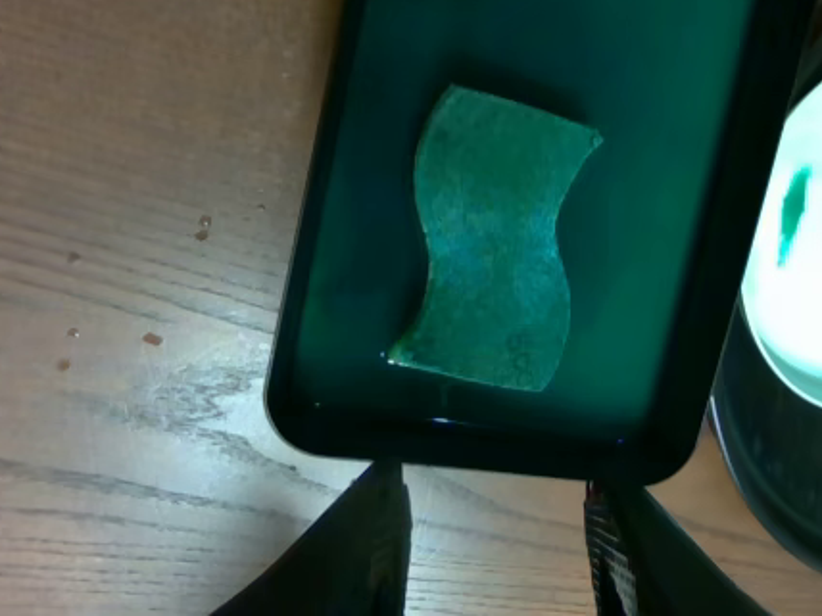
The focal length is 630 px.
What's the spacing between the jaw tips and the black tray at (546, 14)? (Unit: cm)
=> ~22.8 centimeters
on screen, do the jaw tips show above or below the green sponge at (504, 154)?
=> below
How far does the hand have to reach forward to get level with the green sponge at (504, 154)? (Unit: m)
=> ~0.172 meters
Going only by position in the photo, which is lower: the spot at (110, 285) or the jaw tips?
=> the jaw tips
